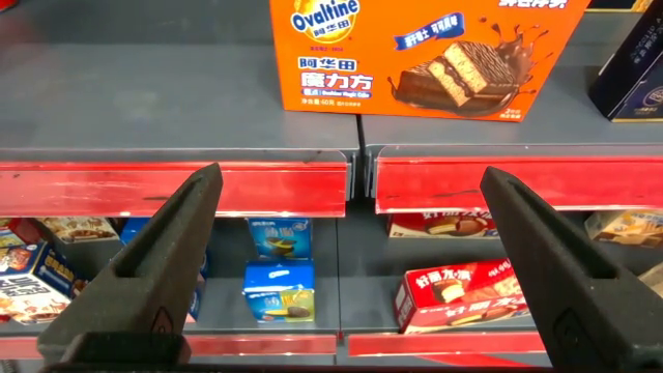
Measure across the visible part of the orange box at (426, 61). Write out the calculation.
Physical size ≈ 17.1 cm
Endpoints: (277, 61), (556, 61)
Size in the image = 556 - 277 = 279 px
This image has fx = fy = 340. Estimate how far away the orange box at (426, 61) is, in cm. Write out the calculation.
Distance = focal length · physical size / size in the image = 340 · 17.1 / 279 = 20.8 cm
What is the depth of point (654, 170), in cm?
22.6
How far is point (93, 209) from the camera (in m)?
0.238
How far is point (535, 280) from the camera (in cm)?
9.2
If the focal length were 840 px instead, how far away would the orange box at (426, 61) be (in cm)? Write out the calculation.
Distance = focal length · physical size / size in the image = 840 · 17.1 / 279 = 51.5 cm
